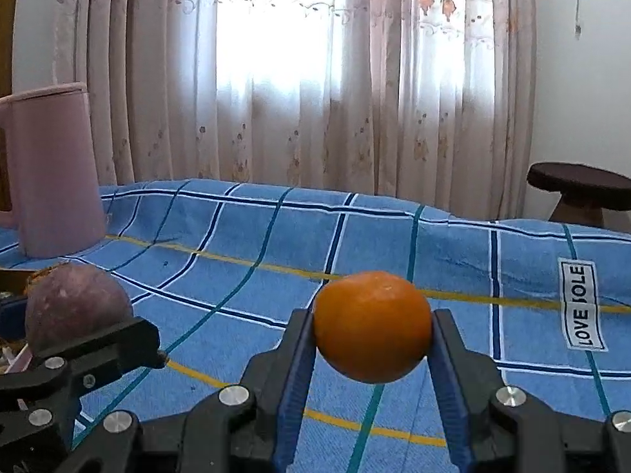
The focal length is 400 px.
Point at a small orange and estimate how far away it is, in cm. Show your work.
Location: (372, 319)
Opposite edges: (314, 327), (430, 327)
Apparent span = 430 - 314 = 116 px
Real span ≈ 3.3 cm
Distance = focal length × real span / apparent span = 400 × 3.3 / 116 = 11.4 cm
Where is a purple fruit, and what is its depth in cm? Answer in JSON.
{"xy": [78, 299], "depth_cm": 11.3}
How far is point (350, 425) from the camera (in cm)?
20.6
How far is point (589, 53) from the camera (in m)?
1.991
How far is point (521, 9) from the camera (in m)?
2.006
